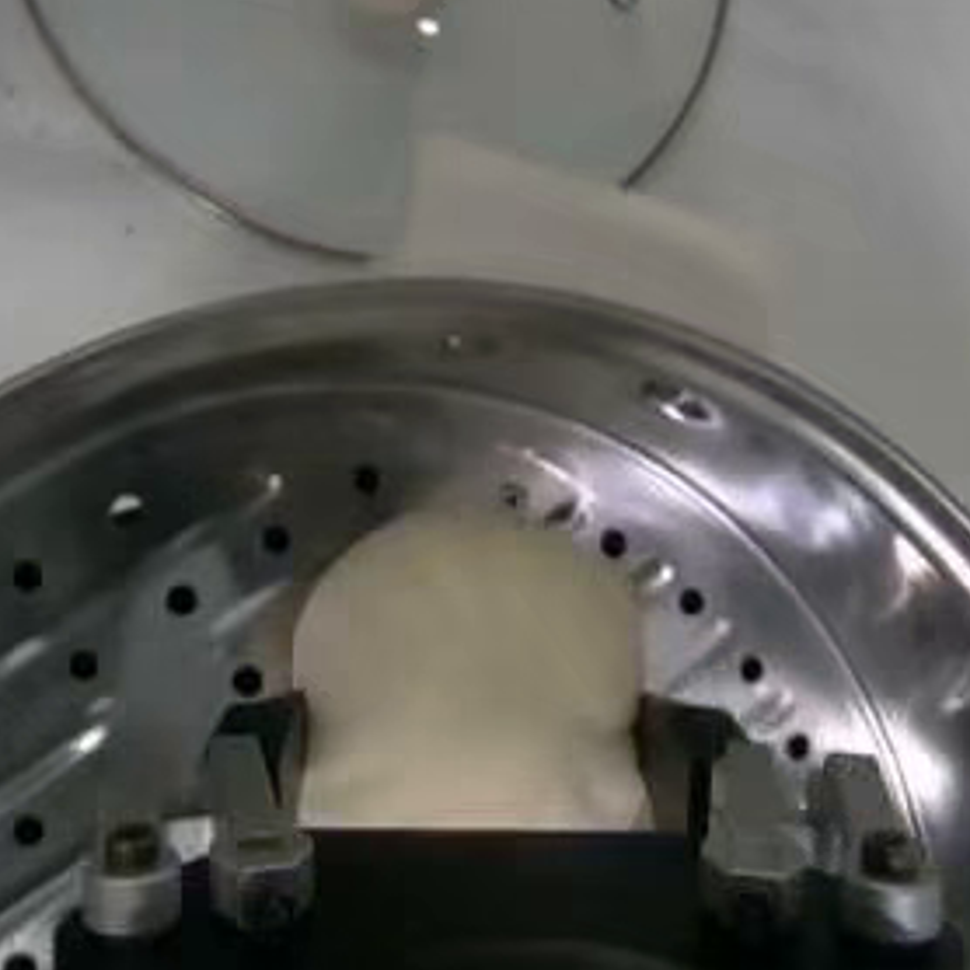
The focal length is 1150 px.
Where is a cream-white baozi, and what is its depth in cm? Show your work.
Position in the image: (472, 647)
Edges: (294, 657), (640, 657)
Apparent size = 640 - 294 = 346 px
Real size: about 6.9 cm
Depth = focal length * real size / apparent size = 1150 * 6.9 / 346 = 22.9 cm
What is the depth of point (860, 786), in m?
0.171
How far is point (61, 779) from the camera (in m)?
0.242
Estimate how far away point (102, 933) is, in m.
0.141
